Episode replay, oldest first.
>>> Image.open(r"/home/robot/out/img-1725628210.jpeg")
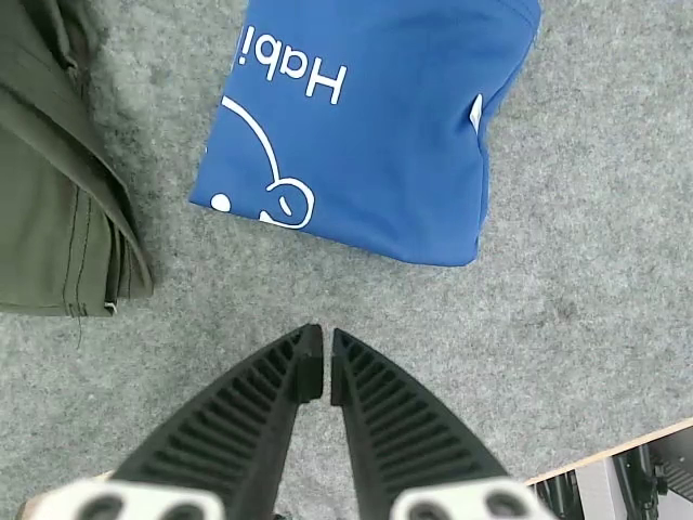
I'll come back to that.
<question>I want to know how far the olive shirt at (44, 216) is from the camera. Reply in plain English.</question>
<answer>I'd estimate 247 mm.</answer>
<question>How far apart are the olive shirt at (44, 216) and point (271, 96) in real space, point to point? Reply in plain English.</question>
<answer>roughly 129 mm</answer>
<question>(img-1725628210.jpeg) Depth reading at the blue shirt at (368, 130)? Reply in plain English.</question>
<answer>Its depth is about 254 mm.</answer>
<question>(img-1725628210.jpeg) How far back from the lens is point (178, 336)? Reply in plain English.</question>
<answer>That's 265 mm.</answer>
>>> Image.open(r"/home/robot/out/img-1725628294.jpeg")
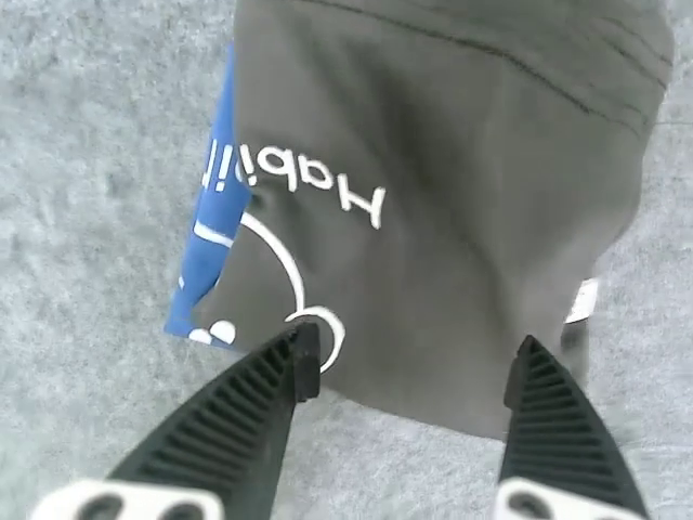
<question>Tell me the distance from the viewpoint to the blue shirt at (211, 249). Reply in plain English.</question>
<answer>It's roughly 198 mm from the lens.</answer>
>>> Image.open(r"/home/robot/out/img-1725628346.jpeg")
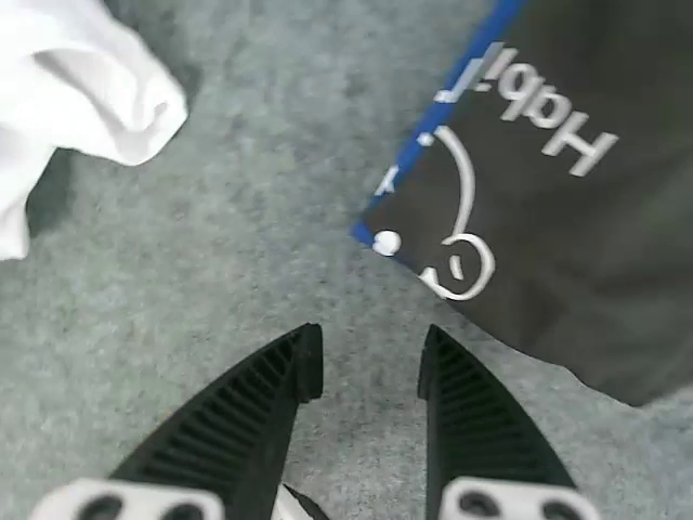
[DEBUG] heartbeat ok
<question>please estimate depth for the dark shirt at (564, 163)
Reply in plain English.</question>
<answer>189 mm from the camera.</answer>
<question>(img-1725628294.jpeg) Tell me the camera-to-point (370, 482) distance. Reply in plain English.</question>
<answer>That's 256 mm.</answer>
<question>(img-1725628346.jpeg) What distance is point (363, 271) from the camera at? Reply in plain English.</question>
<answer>Approximately 240 mm.</answer>
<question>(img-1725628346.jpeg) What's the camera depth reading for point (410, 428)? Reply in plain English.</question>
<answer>It's about 267 mm away.</answer>
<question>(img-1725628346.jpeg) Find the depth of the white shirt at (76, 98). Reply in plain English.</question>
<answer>I'd say 175 mm.</answer>
